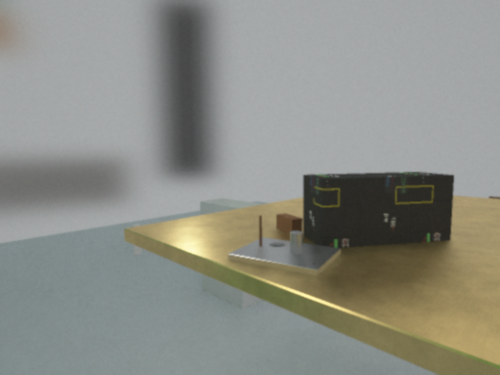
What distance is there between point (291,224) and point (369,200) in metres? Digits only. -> 0.165
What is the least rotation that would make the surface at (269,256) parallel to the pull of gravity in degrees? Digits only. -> 89
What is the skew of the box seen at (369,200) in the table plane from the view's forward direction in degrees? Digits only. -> 80
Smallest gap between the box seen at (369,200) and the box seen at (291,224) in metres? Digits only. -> 0.012
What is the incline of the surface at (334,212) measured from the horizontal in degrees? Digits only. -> 90
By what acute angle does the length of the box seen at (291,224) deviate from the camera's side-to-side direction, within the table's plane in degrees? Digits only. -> 65
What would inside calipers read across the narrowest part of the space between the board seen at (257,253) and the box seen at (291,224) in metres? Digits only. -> 0.073
